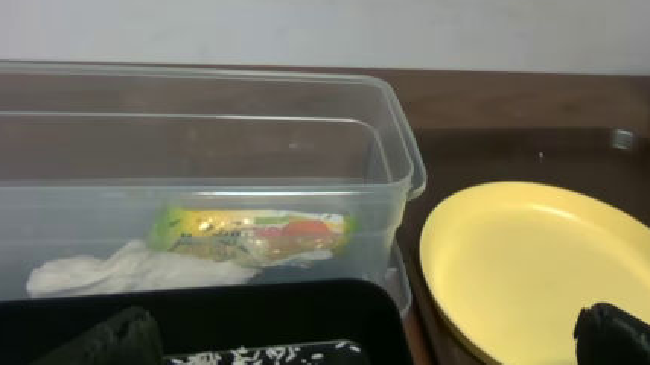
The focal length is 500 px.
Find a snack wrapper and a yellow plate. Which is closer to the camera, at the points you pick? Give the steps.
Snack wrapper: pixel (248, 238), depth ≈ 30.2 cm
Yellow plate: pixel (533, 253), depth ≈ 35.0 cm
Comparison: 30.2 < 35.0
Answer: snack wrapper
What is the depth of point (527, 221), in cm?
37.7
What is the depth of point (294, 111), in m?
0.34
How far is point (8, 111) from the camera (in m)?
0.32
